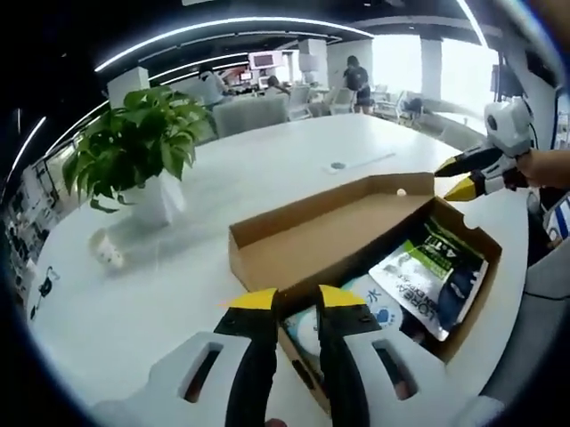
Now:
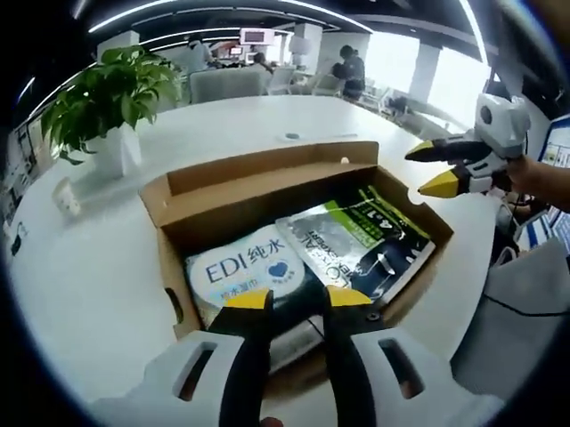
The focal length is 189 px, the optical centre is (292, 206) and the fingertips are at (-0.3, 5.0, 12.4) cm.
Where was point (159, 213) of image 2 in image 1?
[244, 273]
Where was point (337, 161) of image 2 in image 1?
[393, 193]
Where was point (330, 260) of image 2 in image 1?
[419, 299]
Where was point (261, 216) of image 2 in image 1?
[353, 268]
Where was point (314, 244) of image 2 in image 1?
[405, 287]
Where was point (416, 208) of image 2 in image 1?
[470, 232]
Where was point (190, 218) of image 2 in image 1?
[302, 281]
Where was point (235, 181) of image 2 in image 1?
[299, 227]
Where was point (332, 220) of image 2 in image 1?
[412, 260]
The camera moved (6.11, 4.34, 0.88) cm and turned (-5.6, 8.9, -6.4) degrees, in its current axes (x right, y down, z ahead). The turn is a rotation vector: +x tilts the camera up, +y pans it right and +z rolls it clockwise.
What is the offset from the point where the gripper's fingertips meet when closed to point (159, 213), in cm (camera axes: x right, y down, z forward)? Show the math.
Match in image 1: (244, 273)
Lens distortion: too large to triangulate
Depth ≈ 16.1 cm
Right of the camera ≈ -13.8 cm
Down from the camera ≈ 0.7 cm
Offset = (right, down, depth) − fingertips = (-13.8, 0.7, 16.1) − (-0.3, 5.0, 12.4) = (-13.5, -4.3, 3.7) cm
Between the fingers? no
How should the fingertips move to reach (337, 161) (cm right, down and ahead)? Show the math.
Match in image 1: (393, 193)
Lens distortion: too large to triangulate
Depth ≈ 33.6 cm
Right of the camera ≈ 8.4 cm
Down from the camera ≈ -8.4 cm
Offset = (right, down, depth) − fingertips = (8.4, -8.4, 33.6) − (-0.3, 5.0, 12.4) = (8.7, -13.4, 21.2) cm
Between the fingers? no
